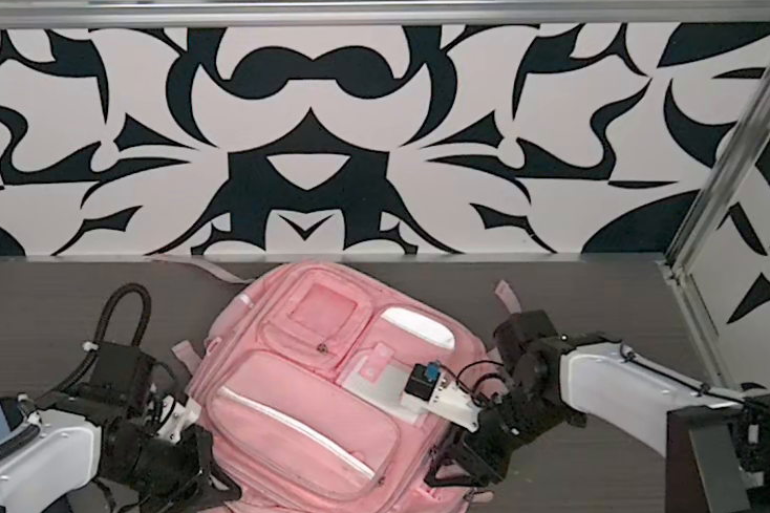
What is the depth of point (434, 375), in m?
0.90
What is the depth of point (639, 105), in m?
1.09
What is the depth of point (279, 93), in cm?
107.6
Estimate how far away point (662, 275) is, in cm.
125.2
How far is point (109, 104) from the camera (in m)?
1.09
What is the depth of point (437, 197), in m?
1.21
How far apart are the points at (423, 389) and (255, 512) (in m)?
0.23
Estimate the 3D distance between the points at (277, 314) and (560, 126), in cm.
48.4
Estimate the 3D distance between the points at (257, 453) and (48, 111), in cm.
55.6
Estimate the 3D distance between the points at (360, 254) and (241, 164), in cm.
25.4
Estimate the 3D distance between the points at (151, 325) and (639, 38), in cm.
71.6
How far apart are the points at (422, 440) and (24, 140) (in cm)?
68.9
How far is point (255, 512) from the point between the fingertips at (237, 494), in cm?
3.5
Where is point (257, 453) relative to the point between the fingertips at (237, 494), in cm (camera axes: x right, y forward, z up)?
2.2, 0.7, 4.5
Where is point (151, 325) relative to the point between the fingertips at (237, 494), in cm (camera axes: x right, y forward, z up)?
-9.5, -1.7, 19.0
